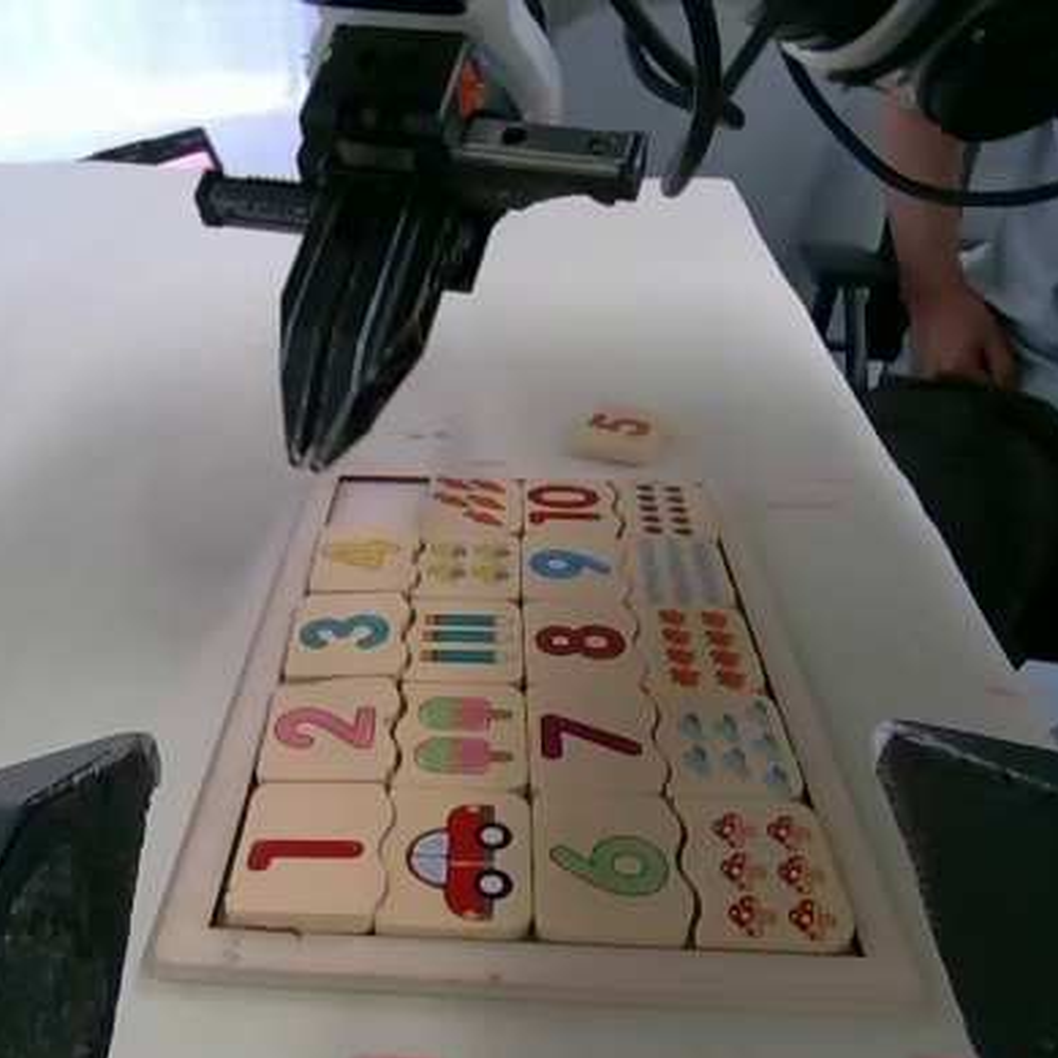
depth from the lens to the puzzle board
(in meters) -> 0.222 meters or so.
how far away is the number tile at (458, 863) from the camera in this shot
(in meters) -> Roughly 0.199 meters from the viewpoint.
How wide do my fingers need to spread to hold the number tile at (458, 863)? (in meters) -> 0.027 meters, roughly.
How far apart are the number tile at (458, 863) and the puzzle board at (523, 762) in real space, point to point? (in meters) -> Approximately 0.032 meters.
